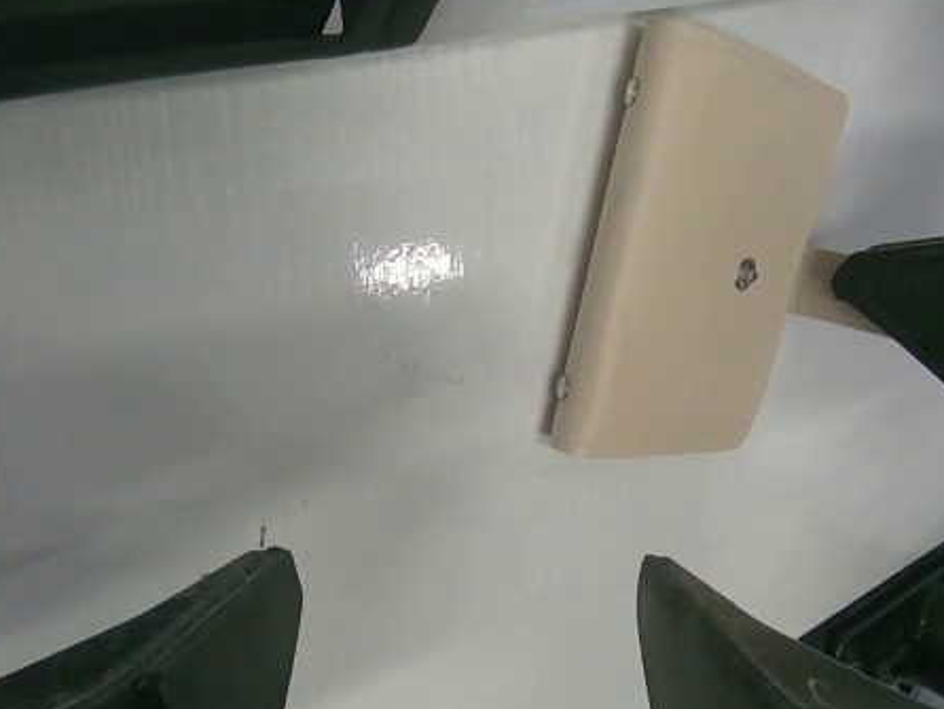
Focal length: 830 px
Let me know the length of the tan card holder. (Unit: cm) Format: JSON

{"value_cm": 10.5}

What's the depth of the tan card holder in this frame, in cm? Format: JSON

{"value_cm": 20.7}

